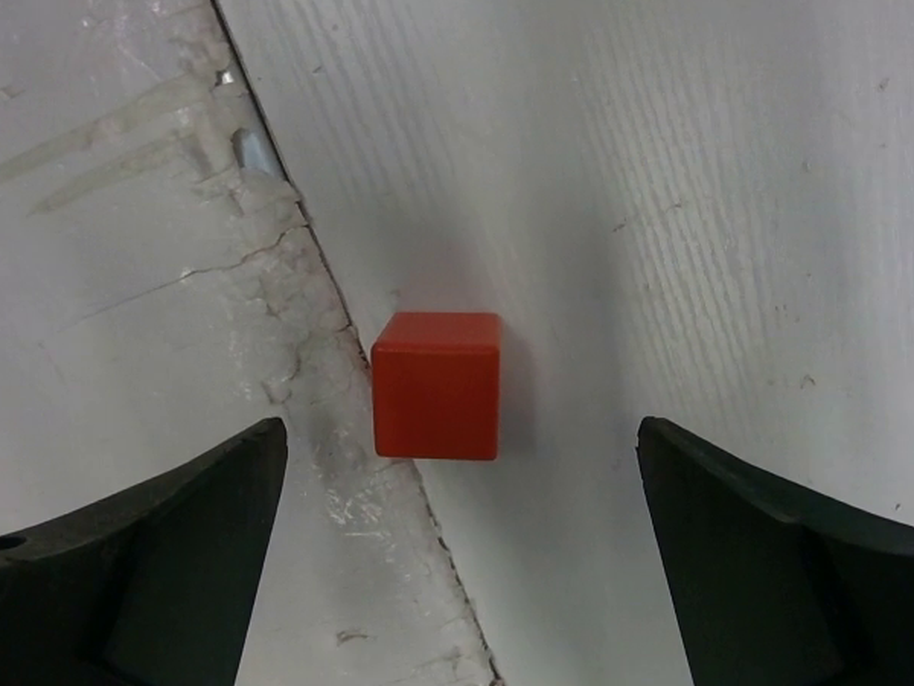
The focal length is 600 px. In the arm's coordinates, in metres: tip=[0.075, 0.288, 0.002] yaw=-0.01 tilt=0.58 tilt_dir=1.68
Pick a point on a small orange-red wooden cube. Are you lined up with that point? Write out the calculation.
Small orange-red wooden cube: pixel (433, 360)
Going straight down, the gripper lands at: (465, 418)
Offset right in the image ≈ -0.007 m
Offset up in the image ≈ 0.017 m
Image right, in the arm's axes = (cos(yaw), sin(yaw)) = (cos(-0.01), sin(-0.01)) = (1.000, -0.010)
Image up, in the arm's axes = (-sin(yaw), cos(yaw)) = (0.010, 1.000)
Move = offset right × image right + offset up × image up = -0.007 × (1.000, -0.010) + 0.017 × (0.010, 1.000) = (-0.007, 0.017) m
Target = tip + move = (0.075, 0.288) + (-0.007, 0.017) = (0.068, 0.305) m
Distance to move = √((-0.007)² + 0.017²) = 0.018 m
Lined up (within 0.02 m)? 0.018 < 0.02, so yes
